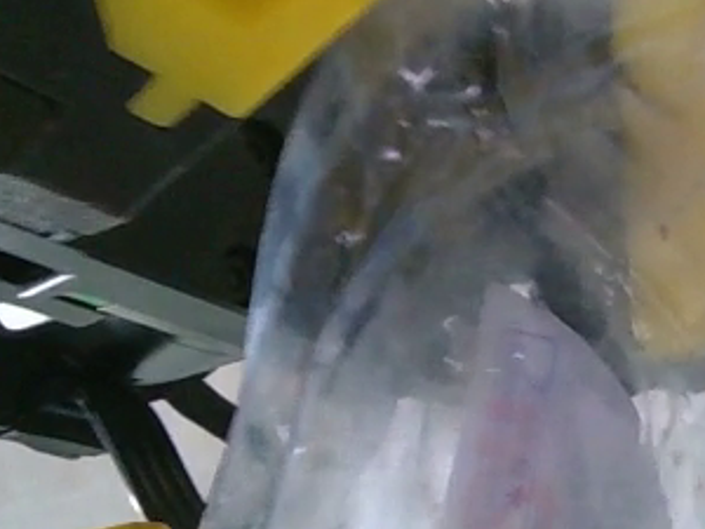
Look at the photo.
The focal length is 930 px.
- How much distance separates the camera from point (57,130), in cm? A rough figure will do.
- 6 centimeters
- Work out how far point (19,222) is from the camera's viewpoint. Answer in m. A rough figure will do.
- 0.08 meters
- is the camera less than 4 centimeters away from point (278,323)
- No
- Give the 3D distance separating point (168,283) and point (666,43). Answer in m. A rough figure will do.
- 0.05 meters
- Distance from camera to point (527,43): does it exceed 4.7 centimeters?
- Yes
